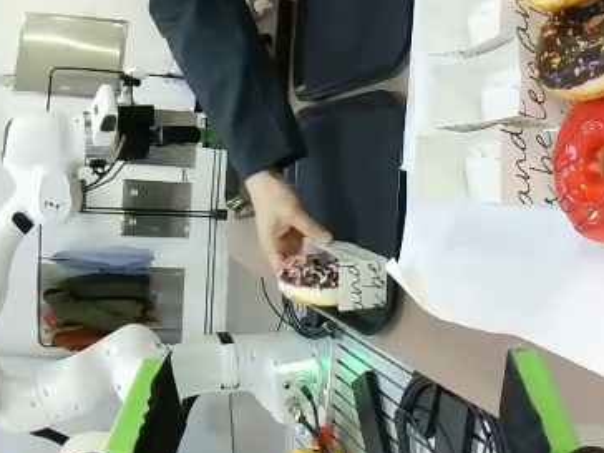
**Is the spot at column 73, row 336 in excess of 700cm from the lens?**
No

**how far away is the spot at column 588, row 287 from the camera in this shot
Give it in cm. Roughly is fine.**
35cm

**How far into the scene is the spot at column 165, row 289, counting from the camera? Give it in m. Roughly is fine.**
4.05m

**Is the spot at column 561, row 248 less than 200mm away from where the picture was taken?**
No

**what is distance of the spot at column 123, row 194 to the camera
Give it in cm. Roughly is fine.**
383cm

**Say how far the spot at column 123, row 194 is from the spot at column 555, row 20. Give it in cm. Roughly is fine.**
375cm

